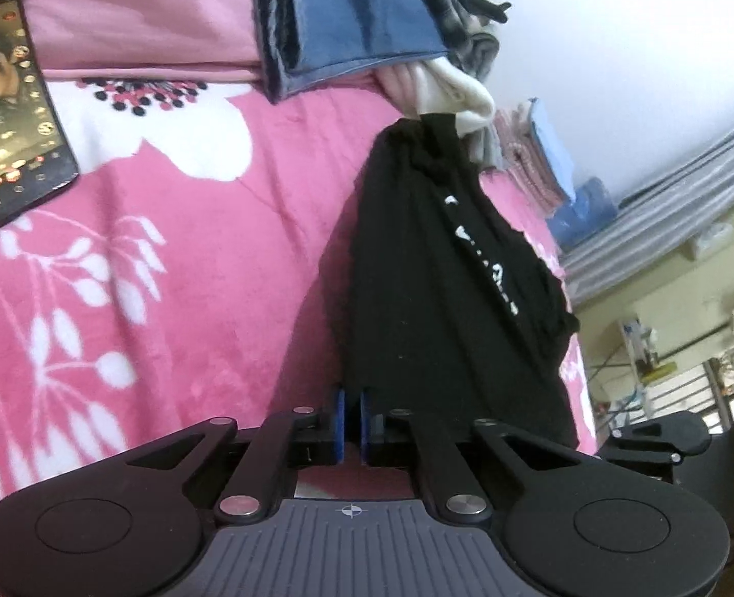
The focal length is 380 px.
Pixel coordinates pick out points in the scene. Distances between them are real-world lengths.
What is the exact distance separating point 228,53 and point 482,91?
0.403 meters

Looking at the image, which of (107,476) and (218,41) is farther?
(218,41)

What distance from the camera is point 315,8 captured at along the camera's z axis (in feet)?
0.935

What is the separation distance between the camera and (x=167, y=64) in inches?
8.59

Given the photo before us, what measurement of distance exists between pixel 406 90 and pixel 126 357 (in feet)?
1.647

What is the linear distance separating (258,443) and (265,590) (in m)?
0.042

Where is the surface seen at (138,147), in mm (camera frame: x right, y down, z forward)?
(-133, -90, 184)

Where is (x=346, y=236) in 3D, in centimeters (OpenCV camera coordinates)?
(-1.5, -4.7, 28.6)

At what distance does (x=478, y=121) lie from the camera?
1.738ft

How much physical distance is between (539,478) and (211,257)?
18.3cm

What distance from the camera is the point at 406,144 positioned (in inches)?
16.46

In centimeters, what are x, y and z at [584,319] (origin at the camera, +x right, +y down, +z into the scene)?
(123.6, 11.4, 192.6)

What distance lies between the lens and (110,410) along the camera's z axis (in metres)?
0.123

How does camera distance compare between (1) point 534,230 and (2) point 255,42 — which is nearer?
(2) point 255,42

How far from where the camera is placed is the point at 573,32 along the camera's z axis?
1235 millimetres

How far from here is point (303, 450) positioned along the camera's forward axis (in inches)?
3.63

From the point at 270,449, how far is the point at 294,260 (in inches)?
6.66

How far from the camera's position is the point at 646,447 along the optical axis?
0.196 m

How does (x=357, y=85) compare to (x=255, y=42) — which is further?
(x=357, y=85)

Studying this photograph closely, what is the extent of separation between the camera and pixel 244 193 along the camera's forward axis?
230 mm

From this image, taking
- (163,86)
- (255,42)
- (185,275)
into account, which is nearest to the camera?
(185,275)

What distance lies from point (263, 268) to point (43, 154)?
0.145 meters

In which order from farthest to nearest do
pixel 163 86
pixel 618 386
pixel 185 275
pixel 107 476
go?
pixel 618 386
pixel 163 86
pixel 185 275
pixel 107 476
